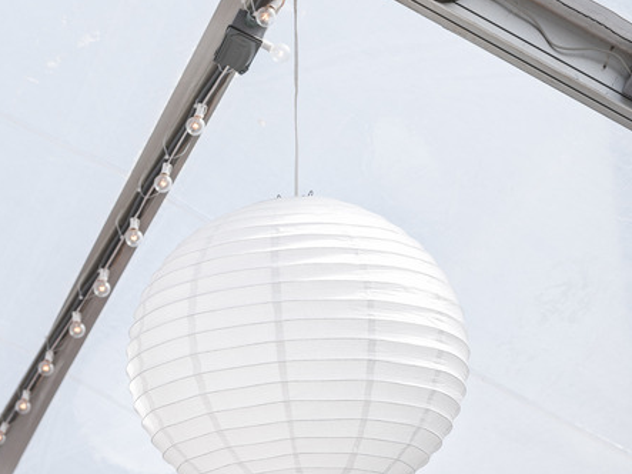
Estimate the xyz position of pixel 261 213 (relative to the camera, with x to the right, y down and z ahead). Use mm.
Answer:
(-82, -35, 1690)

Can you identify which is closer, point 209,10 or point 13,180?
point 209,10

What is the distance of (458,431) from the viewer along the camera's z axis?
3.13 metres

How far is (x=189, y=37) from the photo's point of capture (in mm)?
2659

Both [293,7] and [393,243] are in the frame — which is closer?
[393,243]

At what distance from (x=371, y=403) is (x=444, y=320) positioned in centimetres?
18

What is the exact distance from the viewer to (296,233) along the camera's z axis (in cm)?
161

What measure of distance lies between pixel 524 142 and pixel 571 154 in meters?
0.11

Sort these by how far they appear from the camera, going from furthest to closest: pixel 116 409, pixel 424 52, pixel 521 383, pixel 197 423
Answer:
pixel 116 409 > pixel 521 383 > pixel 424 52 > pixel 197 423

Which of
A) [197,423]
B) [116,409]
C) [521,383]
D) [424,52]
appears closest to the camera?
[197,423]

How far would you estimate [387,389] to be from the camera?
1562 mm

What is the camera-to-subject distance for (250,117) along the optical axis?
2775mm

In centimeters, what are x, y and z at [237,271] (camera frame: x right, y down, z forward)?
(-11, 5, 159)

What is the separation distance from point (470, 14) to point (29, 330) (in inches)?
73.0

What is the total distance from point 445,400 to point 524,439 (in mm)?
1507

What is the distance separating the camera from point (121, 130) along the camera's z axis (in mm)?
2887

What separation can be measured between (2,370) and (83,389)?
32 cm

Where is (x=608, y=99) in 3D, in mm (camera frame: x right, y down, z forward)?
(600, -283, 2352)

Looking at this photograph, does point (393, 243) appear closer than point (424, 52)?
Yes

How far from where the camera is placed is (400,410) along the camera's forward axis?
159 centimetres

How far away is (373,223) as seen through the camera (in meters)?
1.69

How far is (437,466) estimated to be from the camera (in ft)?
10.6

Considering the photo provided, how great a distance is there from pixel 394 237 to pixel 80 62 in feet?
4.48
